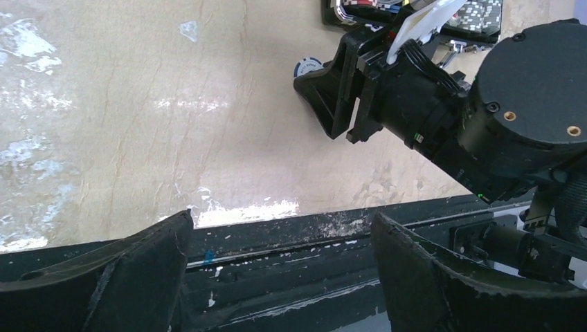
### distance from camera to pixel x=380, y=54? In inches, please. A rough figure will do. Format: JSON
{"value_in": 8}

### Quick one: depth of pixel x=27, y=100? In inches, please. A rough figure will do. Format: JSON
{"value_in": 8}

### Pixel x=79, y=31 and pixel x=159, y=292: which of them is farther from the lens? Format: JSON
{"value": "pixel x=79, y=31"}

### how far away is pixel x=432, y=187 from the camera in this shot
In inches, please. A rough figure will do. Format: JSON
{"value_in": 18}

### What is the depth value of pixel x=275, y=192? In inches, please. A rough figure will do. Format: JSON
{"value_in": 12}

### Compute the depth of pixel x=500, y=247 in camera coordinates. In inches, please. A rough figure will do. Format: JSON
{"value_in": 19}

